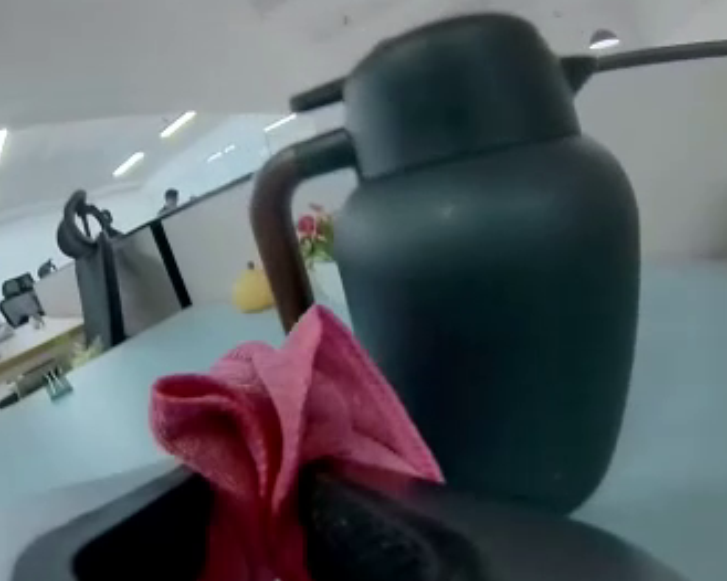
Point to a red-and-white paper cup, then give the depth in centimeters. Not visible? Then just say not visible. not visible
How far from the camera would you say the surface at x=111, y=32 is (centimeters)? As far as I can tell, the surface at x=111, y=32 is 187.7 centimetres from the camera.
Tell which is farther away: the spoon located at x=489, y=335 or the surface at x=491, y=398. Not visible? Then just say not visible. not visible
For this photo, is the surface at x=372, y=16 or the surface at x=129, y=89 closer to the camera? Comparing the surface at x=372, y=16 with the surface at x=129, y=89, the nearer to the camera is the surface at x=129, y=89.
